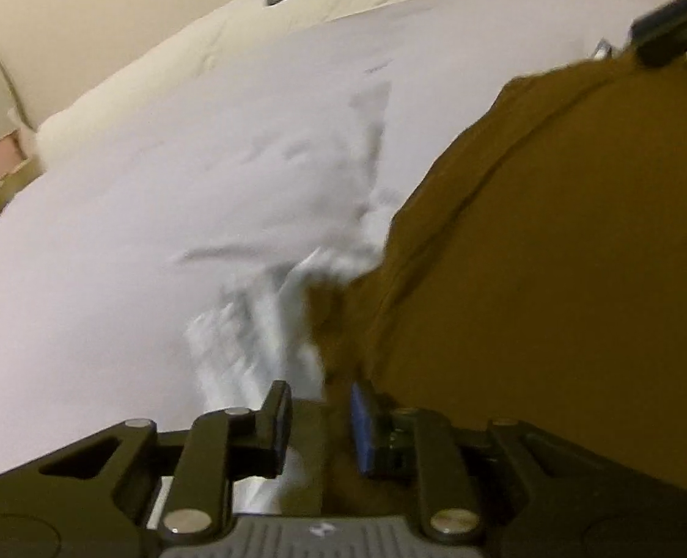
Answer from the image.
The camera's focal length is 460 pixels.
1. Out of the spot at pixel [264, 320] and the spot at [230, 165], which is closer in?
the spot at pixel [264, 320]
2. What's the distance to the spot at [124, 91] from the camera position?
0.932 meters
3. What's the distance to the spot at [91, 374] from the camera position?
0.220 meters
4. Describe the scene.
A dark gripper reaches in from the bottom of the photo toward a large piece of brown fabric on the right. Crumpled white cloth lies beside it on a pale, slightly wrinkled surface. A plain, light-colored wall is visible at the upper left.
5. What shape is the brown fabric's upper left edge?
It is a curved, sloping edge.
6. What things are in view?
A brown piece of fabric, a crumpled white cloth, a pale sheet-like surface, a cream-colored wall and a dark two-fingered gripper are in view.
